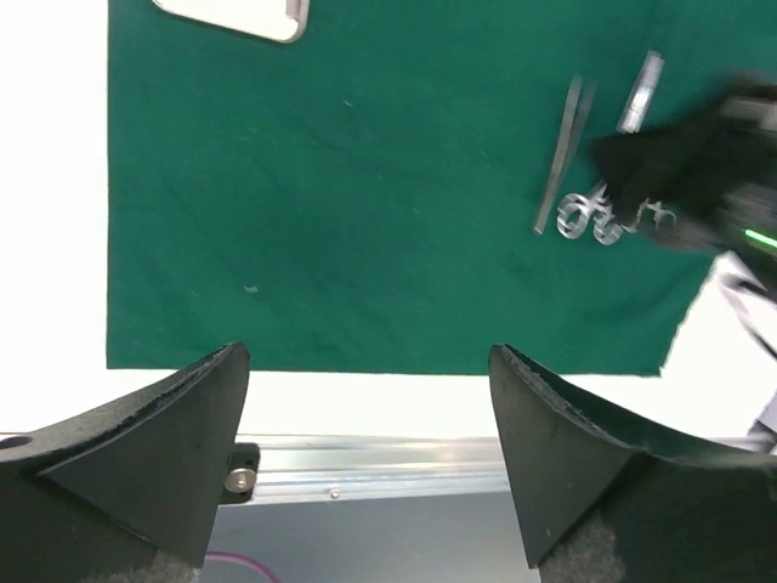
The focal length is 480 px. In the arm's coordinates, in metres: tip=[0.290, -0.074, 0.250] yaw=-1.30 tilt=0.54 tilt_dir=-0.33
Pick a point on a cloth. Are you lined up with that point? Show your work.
Cloth: at (324, 194)
Where the gripper would land: (282, 188)
Gap right in the image ≈ 0.031 m
Gap up in the image ≈ -0.008 m
Image right, in the arm's axes = (cos(yaw), sin(yaw)) = (cos(-1.30), sin(-1.30)) = (0.267, -0.964)
Image up, in the arm's axes = (-sin(yaw), cos(yaw)) = (0.964, 0.267)
Move = gap right × image right + gap up × image up = 0.031 × (0.267, -0.964) + (-0.008) × (0.964, 0.267) = (0.001, -0.032) m
Target = tip + move = (0.290, -0.074) + (0.001, -0.032) = (0.291, -0.106) m
Length of the move = √(0.001² + (-0.032)²) = 0.032 m
Lined up (within 0.02 m)? 0.032 ≥ 0.02, so no
